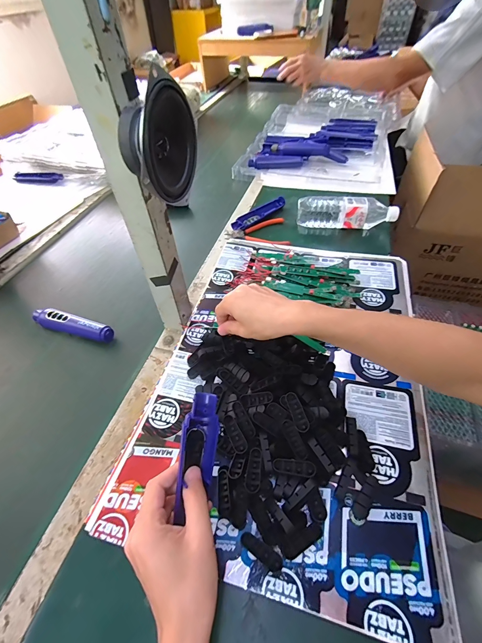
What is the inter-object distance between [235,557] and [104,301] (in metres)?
0.49

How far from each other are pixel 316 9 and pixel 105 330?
1962 mm

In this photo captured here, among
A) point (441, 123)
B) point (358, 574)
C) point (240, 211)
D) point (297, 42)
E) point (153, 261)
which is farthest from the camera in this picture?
point (297, 42)

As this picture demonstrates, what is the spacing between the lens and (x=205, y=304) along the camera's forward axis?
53.9cm

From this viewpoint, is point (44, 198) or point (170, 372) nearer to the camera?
point (170, 372)

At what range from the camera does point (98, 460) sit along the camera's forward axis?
38.4 centimetres

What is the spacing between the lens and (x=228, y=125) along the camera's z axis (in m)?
1.33

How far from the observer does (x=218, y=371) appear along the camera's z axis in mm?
431

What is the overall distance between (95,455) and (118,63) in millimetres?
437

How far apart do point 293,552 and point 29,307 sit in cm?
62.4

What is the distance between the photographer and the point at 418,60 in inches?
37.67

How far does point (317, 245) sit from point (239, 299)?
1.201 ft

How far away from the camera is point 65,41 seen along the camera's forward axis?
0.768 ft

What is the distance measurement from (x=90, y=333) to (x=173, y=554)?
37.4cm

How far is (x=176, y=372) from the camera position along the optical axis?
0.45 meters

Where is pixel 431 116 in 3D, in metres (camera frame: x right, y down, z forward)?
(0.734, -0.792, 1.116)

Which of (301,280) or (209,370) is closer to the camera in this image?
(209,370)

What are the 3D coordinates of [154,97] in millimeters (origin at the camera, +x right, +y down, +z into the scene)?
(-71, -184, 238)

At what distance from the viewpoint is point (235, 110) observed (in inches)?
54.80

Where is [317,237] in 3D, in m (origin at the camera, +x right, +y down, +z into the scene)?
(0.178, -0.196, 0.672)

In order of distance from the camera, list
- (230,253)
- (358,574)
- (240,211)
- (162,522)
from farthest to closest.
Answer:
(240,211) > (230,253) > (358,574) > (162,522)

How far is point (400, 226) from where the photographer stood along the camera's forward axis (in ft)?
3.36
